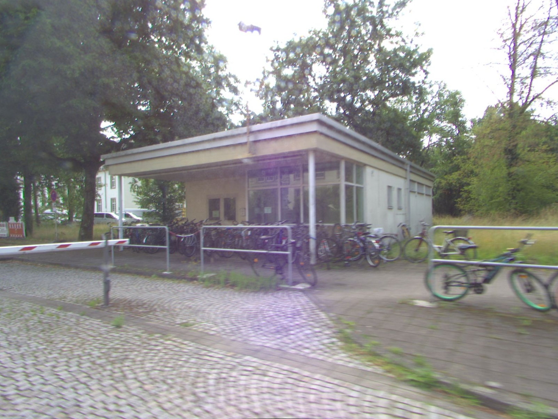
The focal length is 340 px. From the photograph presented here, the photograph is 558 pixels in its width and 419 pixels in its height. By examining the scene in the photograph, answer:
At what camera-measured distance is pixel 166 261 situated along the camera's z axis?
10.7 m

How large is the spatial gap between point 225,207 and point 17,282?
28.2 ft

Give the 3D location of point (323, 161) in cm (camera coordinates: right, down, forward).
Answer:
(144, -148, 1112)

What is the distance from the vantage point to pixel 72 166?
1751 centimetres

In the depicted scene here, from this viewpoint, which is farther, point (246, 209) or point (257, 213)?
point (246, 209)

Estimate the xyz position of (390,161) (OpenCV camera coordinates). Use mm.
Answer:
(4705, -1933, 14469)

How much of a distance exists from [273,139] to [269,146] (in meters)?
0.21

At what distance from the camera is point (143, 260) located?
11097 millimetres

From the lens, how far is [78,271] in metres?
10.2

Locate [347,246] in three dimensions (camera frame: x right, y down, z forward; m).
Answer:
(1.70, 0.88, 8.52)

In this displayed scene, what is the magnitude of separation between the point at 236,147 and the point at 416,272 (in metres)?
6.03

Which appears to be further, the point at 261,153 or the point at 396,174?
the point at 396,174

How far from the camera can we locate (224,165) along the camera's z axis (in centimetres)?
1140

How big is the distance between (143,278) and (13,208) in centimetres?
3173

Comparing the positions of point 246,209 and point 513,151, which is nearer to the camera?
point 246,209

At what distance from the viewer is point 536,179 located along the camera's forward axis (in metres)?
22.1

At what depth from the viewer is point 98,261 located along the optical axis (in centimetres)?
1115

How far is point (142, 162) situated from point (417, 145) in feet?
56.3

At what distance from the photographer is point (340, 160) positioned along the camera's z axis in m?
10.8

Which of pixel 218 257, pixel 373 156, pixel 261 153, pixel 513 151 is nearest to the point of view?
pixel 261 153

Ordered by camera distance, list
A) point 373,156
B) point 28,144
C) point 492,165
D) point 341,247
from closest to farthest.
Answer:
point 341,247, point 373,156, point 28,144, point 492,165

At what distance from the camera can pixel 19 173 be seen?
28518 millimetres

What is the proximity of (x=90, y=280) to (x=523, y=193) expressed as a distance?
80.4 ft
